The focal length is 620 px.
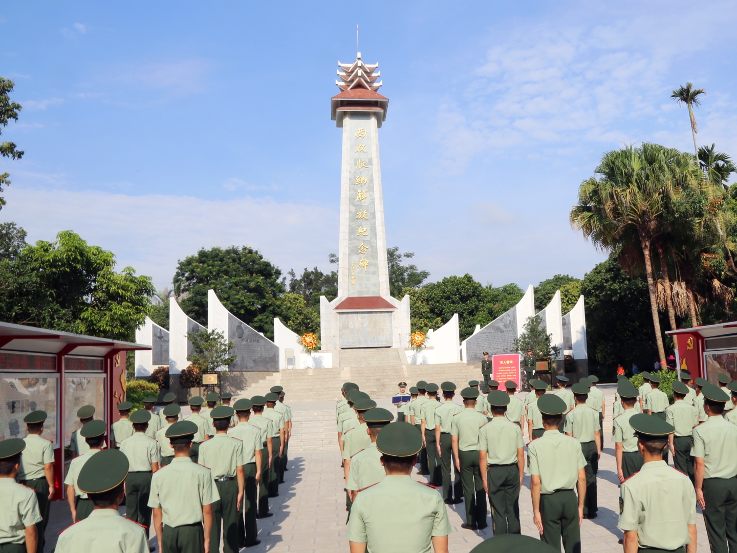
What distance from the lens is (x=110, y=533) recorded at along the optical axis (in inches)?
112

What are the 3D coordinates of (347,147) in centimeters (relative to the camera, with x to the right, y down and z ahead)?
(-96, -596, 2851)

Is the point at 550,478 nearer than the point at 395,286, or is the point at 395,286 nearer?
the point at 550,478

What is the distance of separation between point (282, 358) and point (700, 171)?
55.1ft

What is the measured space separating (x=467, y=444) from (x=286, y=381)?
56.4 feet

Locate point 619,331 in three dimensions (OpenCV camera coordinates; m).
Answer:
(12.06, 2.62, 29.50)

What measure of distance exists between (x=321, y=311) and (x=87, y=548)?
24.7m

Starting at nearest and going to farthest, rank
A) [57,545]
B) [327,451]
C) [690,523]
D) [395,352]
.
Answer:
[57,545]
[690,523]
[327,451]
[395,352]

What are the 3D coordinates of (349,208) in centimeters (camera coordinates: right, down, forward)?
(-85, -308, 2799)

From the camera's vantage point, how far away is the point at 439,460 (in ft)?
31.0

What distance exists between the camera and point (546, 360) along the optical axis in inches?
871

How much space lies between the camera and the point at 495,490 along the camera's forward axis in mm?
5824

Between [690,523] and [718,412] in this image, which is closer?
[690,523]

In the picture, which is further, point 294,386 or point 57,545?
point 294,386

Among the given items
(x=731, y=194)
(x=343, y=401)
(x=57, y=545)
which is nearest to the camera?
(x=57, y=545)

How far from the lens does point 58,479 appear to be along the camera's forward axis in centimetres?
1004

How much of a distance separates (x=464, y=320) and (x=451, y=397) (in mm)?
35565

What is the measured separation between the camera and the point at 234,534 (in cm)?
601

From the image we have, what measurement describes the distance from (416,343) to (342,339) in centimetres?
328

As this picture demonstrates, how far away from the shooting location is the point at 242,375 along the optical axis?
24.0 m

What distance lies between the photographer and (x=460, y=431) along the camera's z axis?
7118mm

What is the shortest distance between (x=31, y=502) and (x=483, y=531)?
4.99 m

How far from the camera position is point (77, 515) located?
238 inches
